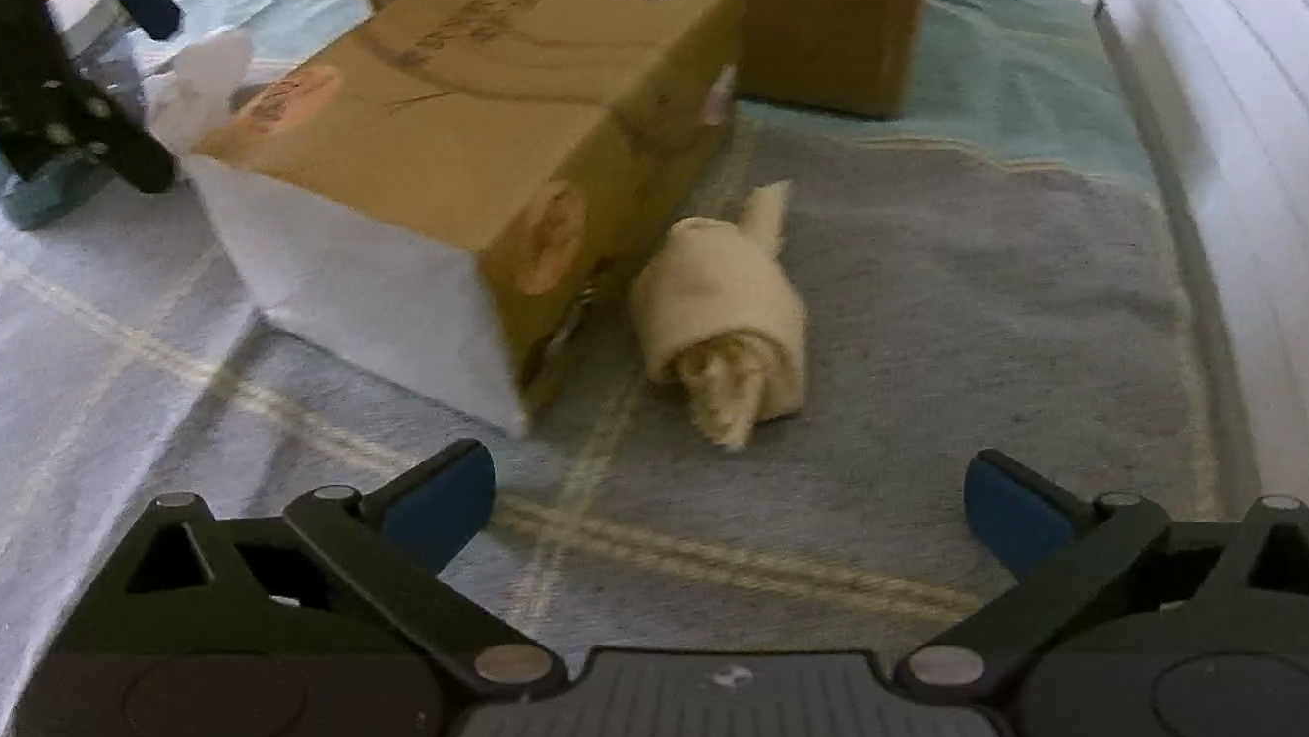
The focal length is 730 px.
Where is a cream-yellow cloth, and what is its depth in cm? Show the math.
Pixel: (716, 311)
Edges: (637, 333), (805, 310)
Size in the image = √((805 − 637)² + (333 − 310)²) = 170 px
Physical size ≈ 3.8 cm
Distance = focal length × physical size ÷ size in the image = 730 × 3.8 ÷ 170 = 16.3 cm
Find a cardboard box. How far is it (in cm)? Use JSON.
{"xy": [470, 173], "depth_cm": 13.3}
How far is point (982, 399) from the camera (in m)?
0.17
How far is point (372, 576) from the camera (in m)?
0.07
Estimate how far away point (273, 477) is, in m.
0.14
